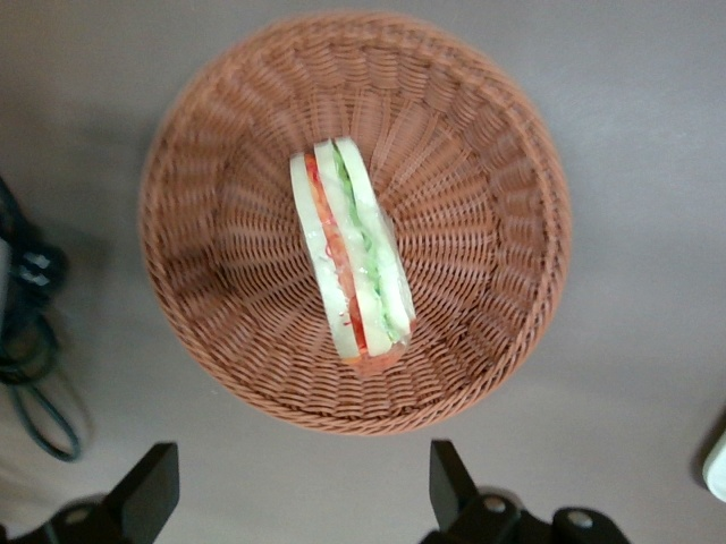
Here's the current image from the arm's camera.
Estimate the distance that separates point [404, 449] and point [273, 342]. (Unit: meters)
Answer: Somewhere around 0.160 m.
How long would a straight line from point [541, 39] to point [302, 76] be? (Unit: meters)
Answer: ~0.164 m
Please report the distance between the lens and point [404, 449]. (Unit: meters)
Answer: 0.409 m, roughly.
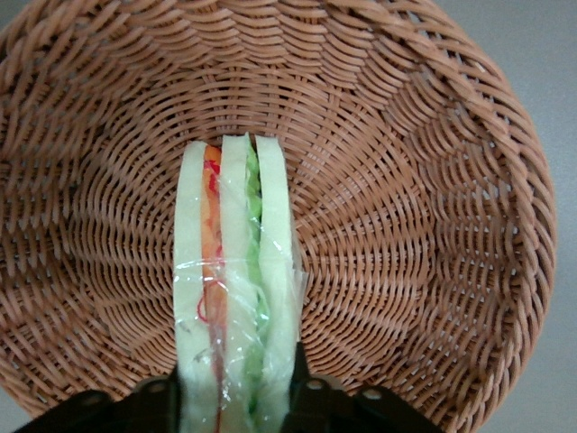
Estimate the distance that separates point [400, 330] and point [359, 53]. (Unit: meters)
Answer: Somewhere around 0.159 m.
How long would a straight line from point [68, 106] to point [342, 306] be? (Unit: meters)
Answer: ~0.182 m
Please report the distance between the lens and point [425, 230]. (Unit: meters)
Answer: 0.198 m, roughly.
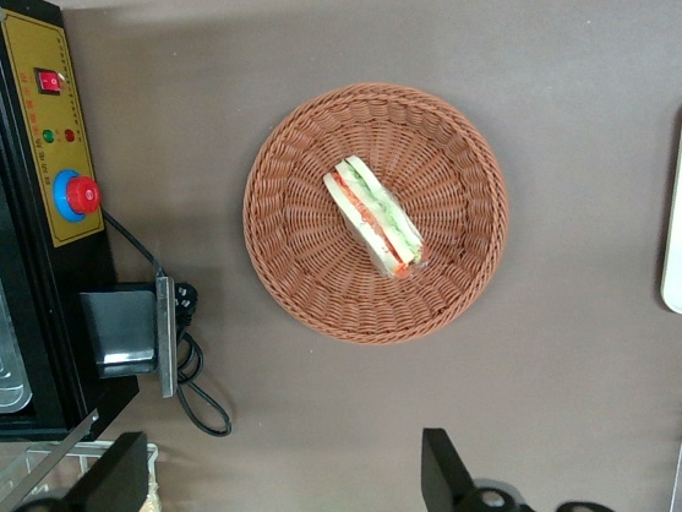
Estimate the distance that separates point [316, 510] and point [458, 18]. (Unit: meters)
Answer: Somewhere around 0.677 m.
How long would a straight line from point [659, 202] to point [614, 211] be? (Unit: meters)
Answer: ~0.052 m
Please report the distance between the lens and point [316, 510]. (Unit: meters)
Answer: 0.693 m, roughly.
